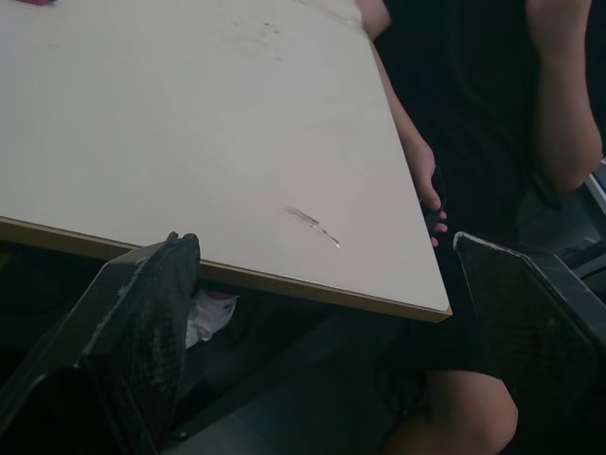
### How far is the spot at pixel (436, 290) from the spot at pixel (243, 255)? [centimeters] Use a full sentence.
Going straight from the spot at pixel (436, 290) to the spot at pixel (243, 255) covers 14 cm.

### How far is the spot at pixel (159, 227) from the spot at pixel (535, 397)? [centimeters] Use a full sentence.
Going straight from the spot at pixel (159, 227) to the spot at pixel (535, 397) covers 16 cm.

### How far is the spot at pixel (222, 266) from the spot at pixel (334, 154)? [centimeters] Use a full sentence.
Going straight from the spot at pixel (222, 266) to the spot at pixel (334, 154) covers 15 cm.

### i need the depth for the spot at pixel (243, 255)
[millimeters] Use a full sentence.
The range from the camera to the spot at pixel (243, 255) is 197 mm.

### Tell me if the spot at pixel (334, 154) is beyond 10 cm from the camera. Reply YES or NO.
YES

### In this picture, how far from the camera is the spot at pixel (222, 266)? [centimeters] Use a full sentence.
The spot at pixel (222, 266) has a depth from the camera of 19 cm.

